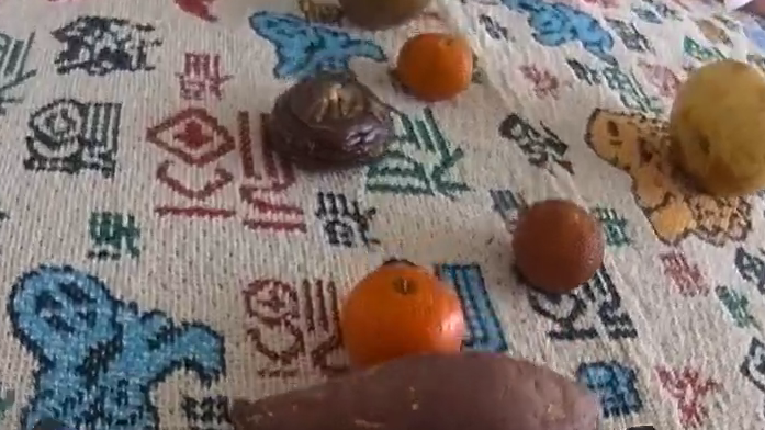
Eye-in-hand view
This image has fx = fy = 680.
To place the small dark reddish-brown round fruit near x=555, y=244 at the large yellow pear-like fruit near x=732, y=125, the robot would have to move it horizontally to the right in the image.
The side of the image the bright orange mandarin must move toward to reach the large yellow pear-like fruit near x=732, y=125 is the right.
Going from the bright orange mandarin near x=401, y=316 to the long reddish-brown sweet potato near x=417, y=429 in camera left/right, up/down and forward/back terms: 0 in right, 1 in down and 1 in back.
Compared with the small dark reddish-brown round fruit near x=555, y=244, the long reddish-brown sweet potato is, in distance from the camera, closer.
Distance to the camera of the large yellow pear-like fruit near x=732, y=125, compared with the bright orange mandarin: farther.
